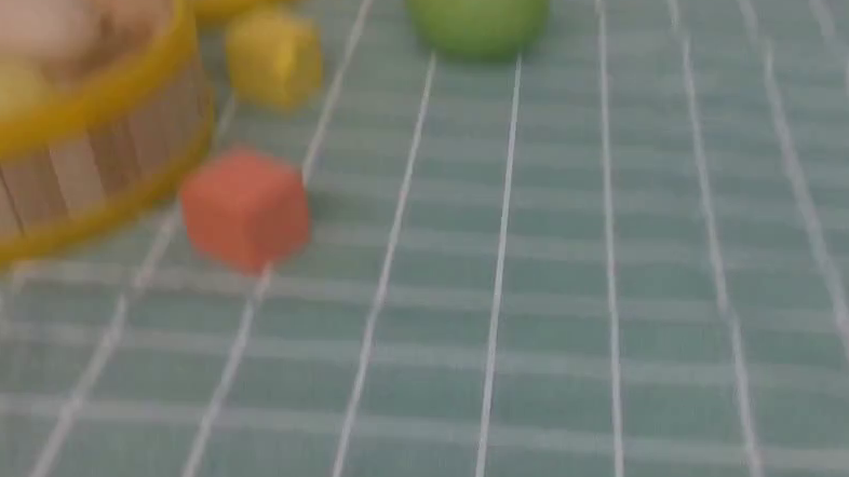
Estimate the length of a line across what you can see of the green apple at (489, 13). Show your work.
Physical span ≈ 7.7 cm
Opposite edges: (409, 13), (547, 13)
Apparent span = 547 − 409 = 138 px
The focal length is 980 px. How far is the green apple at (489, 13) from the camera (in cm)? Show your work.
Depth = focal length × physical span / apparent span = 980 × 7.7 / 138 = 54.7 cm
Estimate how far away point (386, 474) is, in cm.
33.7
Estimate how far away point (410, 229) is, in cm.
45.2
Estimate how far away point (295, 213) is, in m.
0.430
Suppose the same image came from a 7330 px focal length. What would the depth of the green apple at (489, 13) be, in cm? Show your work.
Depth = focal length × physical span / apparent span = 7330 × 7.7 / 138 = 409.0 cm
